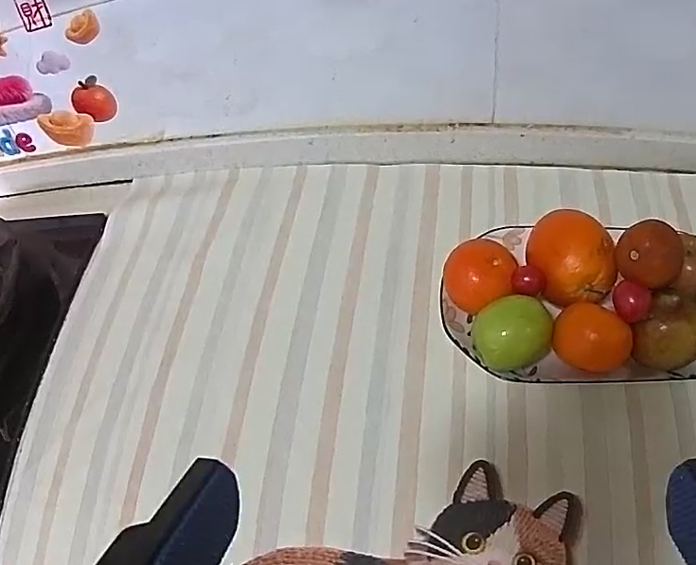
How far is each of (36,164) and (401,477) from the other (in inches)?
23.97

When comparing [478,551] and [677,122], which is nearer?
[478,551]

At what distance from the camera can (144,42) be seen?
0.538m

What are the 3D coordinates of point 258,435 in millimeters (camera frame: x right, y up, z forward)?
(-74, -121, 452)

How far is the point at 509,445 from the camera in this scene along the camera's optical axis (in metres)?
0.411

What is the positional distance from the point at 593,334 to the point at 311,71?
0.363 meters

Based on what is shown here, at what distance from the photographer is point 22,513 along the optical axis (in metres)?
0.436

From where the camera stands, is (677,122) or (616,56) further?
(677,122)

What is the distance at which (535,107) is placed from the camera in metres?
0.544

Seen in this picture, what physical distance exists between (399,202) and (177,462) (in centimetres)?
32.5

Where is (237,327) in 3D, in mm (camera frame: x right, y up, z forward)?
(-101, -40, 519)

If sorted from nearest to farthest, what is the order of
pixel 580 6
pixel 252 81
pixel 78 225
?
pixel 580 6, pixel 252 81, pixel 78 225

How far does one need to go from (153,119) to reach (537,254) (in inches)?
17.57

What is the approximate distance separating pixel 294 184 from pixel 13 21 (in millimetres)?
380

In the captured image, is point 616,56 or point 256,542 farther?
point 616,56

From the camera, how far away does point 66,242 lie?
2.065 ft

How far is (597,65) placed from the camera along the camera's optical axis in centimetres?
48.8

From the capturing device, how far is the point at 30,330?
56.0 cm

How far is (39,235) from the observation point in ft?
2.129

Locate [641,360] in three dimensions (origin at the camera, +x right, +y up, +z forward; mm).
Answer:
(221, -59, 398)

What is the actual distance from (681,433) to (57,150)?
2.481ft

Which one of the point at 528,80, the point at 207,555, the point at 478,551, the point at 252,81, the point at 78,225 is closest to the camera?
the point at 207,555

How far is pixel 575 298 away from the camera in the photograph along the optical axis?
422mm
